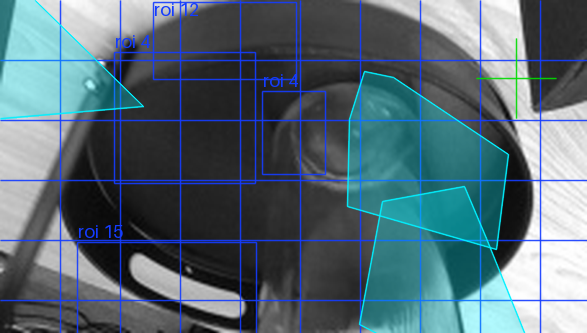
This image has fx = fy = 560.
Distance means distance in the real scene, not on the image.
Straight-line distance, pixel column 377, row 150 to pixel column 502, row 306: 256 mm.
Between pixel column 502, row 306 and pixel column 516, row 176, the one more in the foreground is pixel column 516, row 176.
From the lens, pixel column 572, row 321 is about 453 mm away.
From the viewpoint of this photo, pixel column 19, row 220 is 382 mm away.
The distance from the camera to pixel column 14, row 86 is 294 mm.
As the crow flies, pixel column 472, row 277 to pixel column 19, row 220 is 296 mm.
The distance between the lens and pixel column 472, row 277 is 344 mm.
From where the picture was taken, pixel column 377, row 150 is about 252 mm away.
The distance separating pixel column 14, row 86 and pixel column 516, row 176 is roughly 268 mm.
